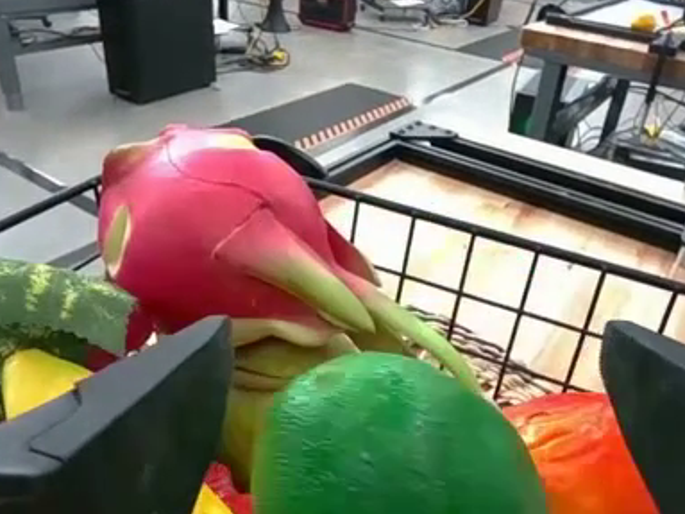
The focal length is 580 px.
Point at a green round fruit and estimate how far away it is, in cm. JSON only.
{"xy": [396, 482], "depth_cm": 8.5}
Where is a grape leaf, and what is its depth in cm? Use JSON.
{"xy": [29, 294], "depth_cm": 16.6}
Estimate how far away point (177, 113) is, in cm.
304.1
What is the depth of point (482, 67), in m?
4.250
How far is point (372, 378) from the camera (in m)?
0.098
